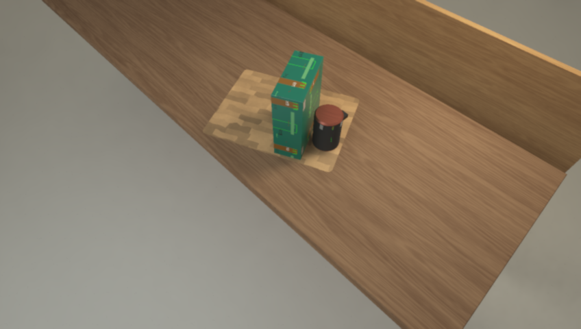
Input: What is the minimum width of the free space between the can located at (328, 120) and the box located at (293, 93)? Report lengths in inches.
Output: roughly 0.3 inches
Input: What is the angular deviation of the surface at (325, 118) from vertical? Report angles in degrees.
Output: roughly 89°
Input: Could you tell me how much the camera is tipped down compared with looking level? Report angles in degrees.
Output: roughly 54°
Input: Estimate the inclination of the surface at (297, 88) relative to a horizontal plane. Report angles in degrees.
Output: roughly 0°
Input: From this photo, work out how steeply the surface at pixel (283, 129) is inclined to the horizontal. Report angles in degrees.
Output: roughly 90°
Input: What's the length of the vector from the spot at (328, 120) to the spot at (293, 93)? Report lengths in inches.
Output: roughly 5.3 inches
